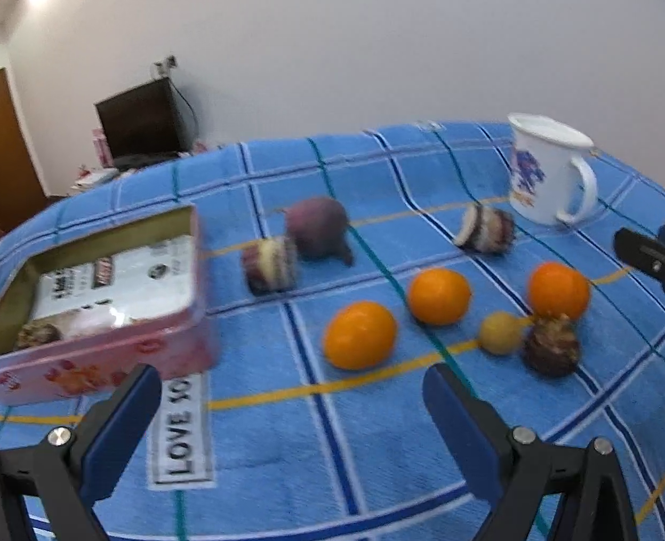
Question: Check if the spot at (397, 80) is closer to camera than the counter near (300, 470).
Answer: Nope

Question: How much distance separates the camera from the small yellow fruit near (501, 333) in millimeters?
Answer: 169

Question: The spot at (291, 370) vs the spot at (284, 280): is the first one nearer the camera?
Answer: Yep

Question: Say which is nearer to the lens: the spot at (291, 213) or the pink tin near (87, 364).
Answer: pink tin near (87, 364)

Question: Find the real distance, not the image one, between the pink tin near (87, 364) and the counter near (300, 470). Report lengths in millimeters.
Answer: 137

Question: What's the distance to the spot at (333, 174) from the camera position in millimeters?
Answer: 329

Question: Is the separation between the spot at (239, 154) and the camera under 200 mm?
Answer: Nope

Question: How far away does the spot at (271, 514) sit from the point where this was shot in millimeters?
Answer: 111

